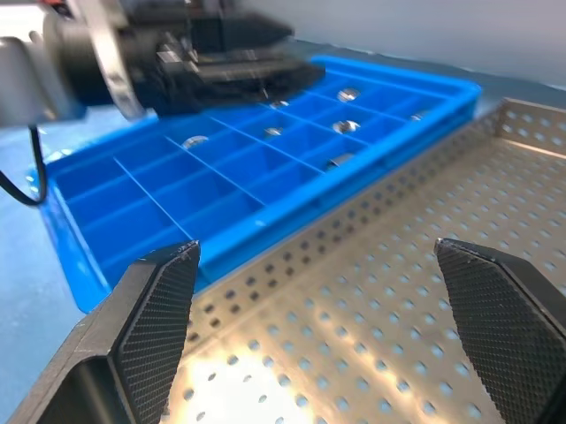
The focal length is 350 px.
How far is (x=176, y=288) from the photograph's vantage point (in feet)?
0.273

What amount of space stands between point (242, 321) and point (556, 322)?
0.197 metres

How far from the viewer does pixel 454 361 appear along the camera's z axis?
0.198 metres

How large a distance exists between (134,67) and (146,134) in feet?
0.741

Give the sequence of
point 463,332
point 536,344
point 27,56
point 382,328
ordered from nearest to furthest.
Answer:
point 536,344
point 463,332
point 27,56
point 382,328

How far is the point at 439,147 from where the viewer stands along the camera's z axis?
306 millimetres

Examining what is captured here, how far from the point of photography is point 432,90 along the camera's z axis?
0.370m

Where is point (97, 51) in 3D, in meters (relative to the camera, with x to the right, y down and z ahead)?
(-0.092, -0.082, 0.179)

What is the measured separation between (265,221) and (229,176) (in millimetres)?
116

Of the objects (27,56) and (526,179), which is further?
(526,179)

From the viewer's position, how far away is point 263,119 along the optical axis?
40.0cm

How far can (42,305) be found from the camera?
280 mm

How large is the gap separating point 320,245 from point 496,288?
0.184 m

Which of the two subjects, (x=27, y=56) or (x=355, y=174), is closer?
(x=27, y=56)

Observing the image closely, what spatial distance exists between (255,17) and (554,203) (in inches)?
10.98

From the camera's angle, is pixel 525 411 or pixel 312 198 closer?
pixel 525 411

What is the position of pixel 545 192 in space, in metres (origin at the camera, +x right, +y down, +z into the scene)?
(0.232, -0.016, 0.298)

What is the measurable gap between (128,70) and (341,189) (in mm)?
162

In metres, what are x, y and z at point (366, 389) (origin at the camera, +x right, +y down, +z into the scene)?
(0.050, 0.100, 0.193)

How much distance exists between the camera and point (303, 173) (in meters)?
0.317

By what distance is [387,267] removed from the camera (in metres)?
0.259

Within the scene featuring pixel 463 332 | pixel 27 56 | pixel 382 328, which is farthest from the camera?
pixel 382 328

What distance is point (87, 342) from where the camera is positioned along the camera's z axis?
0.060 metres
